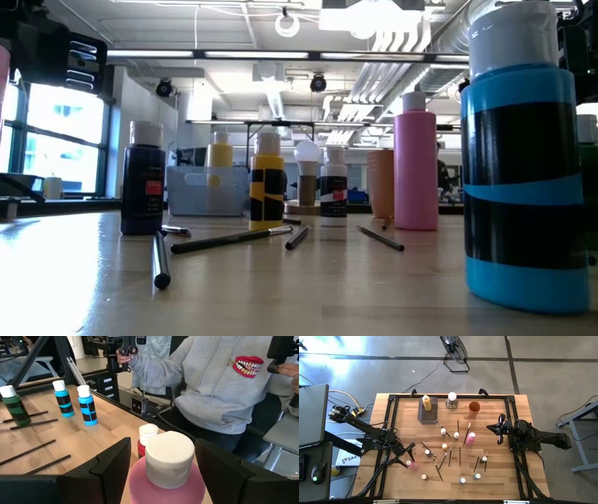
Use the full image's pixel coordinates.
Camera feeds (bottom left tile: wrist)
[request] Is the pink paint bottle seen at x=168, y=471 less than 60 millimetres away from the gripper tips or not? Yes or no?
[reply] Yes
